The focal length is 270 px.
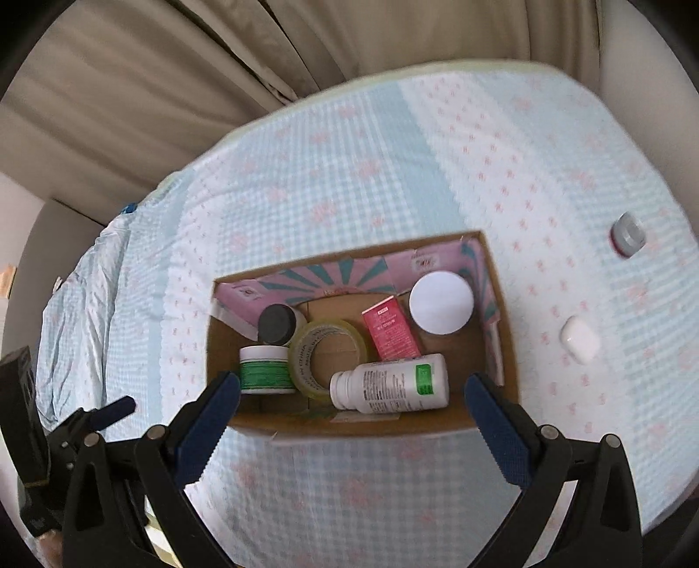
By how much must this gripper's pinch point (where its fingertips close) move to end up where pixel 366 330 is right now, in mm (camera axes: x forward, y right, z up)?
(184, 18, -4)

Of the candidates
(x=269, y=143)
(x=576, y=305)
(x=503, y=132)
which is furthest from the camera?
(x=269, y=143)

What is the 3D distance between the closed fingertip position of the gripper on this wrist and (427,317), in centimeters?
15.3

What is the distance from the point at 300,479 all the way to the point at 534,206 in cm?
47.6

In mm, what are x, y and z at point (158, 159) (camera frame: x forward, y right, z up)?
(680, -685, 490)

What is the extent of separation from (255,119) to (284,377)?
29.74 inches

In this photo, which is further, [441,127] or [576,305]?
[441,127]

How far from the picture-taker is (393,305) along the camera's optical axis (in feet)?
0.909

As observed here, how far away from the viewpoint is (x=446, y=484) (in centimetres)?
22.7

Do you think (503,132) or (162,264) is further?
(162,264)

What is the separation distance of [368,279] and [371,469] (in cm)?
21.9

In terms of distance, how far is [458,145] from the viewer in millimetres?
352

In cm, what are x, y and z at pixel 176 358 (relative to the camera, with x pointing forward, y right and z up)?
(41.9, -32.9, -11.9)

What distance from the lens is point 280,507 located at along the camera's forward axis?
0.272 m

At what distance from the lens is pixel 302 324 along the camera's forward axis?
1.097 feet

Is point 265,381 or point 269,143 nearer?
point 265,381

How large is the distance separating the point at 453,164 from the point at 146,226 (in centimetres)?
85.5

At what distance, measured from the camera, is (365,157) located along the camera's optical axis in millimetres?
405

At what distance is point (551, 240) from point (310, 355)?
346mm

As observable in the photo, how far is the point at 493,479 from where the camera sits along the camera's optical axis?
0.211 metres

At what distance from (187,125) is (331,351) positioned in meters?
0.808

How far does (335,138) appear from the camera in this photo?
0.448 m

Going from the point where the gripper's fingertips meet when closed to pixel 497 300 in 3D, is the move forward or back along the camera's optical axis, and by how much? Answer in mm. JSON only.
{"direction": "forward", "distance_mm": 66}

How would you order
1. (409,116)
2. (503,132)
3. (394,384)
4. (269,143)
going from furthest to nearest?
(269,143) > (409,116) > (503,132) > (394,384)

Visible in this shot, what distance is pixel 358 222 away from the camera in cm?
37.1

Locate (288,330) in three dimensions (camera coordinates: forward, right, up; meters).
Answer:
(0.308, -0.072, -0.041)

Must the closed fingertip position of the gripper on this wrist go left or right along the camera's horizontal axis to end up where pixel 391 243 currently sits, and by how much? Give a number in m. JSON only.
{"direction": "right", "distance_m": 0.037}
